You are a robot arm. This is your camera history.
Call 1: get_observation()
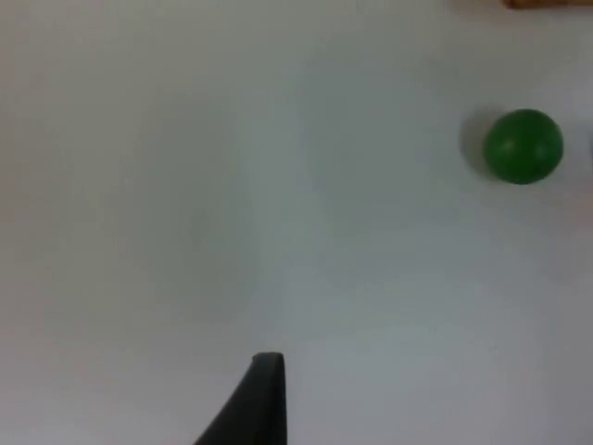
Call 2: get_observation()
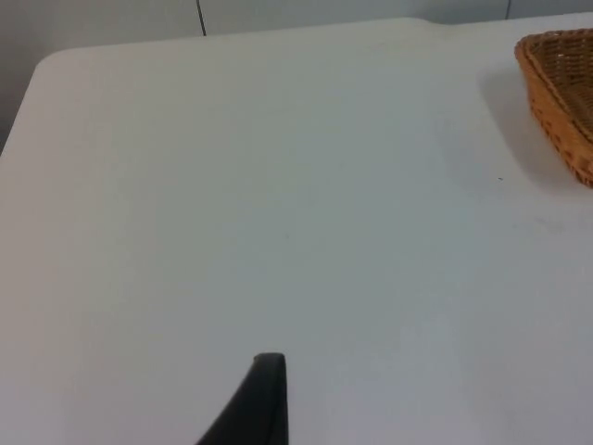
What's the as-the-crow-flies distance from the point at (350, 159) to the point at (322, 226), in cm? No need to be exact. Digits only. 9
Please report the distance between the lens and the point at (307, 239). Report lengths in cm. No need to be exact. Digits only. 51
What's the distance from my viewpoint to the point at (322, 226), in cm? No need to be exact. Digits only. 52
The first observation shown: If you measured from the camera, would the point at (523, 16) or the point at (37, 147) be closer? point at (37, 147)
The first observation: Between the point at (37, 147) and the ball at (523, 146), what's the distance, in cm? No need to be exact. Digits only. 26
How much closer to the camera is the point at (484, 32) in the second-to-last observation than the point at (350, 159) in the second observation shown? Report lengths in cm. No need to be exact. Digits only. 21
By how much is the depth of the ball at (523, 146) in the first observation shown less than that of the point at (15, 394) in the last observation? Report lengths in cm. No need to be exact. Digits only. 11
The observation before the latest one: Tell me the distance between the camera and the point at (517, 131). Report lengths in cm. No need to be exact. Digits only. 32
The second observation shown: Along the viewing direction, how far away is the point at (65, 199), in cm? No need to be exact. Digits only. 56
